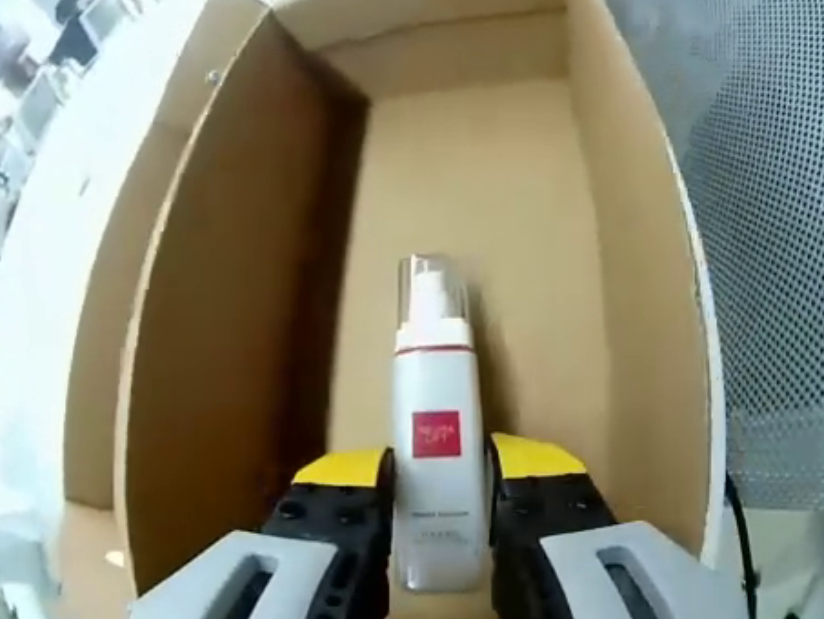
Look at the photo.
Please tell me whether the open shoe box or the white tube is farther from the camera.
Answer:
the open shoe box
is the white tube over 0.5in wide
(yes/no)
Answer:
yes
